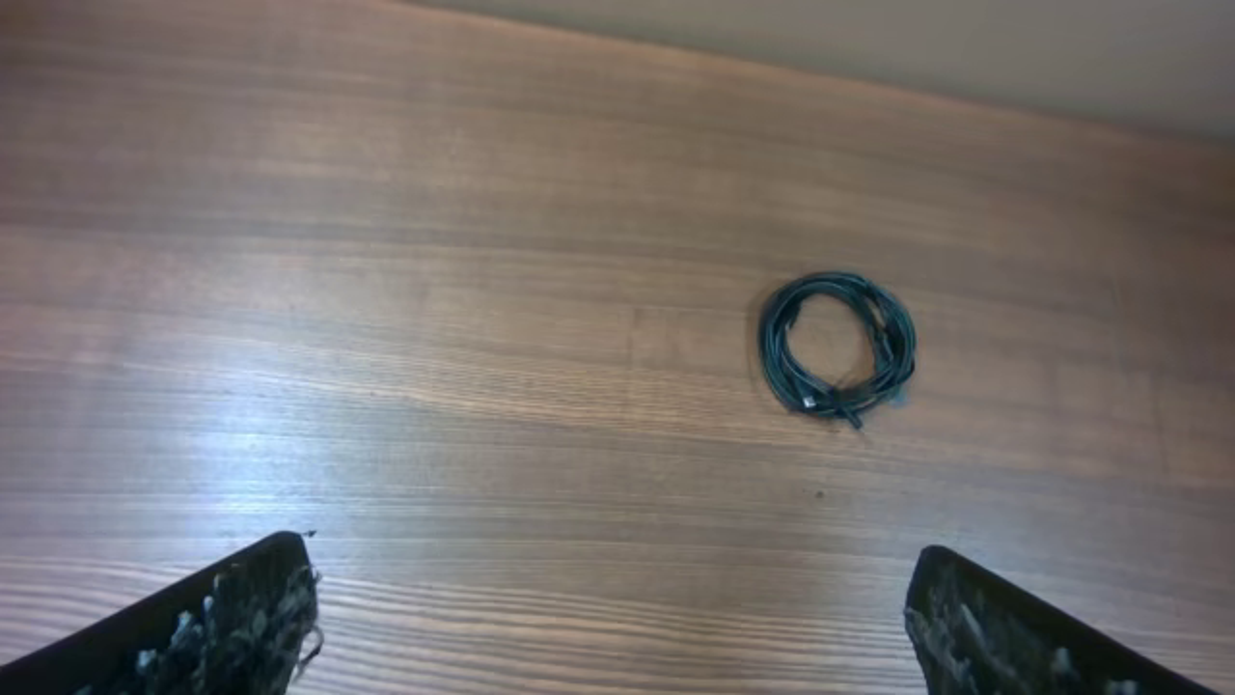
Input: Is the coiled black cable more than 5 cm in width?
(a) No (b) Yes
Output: (b) Yes
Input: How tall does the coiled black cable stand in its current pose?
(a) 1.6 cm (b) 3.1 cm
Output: (a) 1.6 cm
